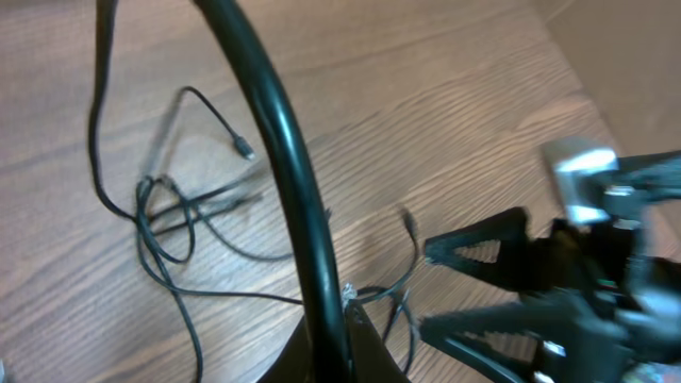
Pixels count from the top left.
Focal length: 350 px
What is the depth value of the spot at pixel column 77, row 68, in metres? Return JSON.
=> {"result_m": 0.363}
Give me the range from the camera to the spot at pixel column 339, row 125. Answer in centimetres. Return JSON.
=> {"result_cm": 46.8}
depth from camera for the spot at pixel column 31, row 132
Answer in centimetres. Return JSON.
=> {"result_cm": 33.2}
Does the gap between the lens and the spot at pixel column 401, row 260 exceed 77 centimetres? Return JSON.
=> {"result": false}
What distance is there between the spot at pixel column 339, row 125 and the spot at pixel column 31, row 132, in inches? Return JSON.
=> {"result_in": 13.0}
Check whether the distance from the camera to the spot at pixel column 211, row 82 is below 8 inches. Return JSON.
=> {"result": false}
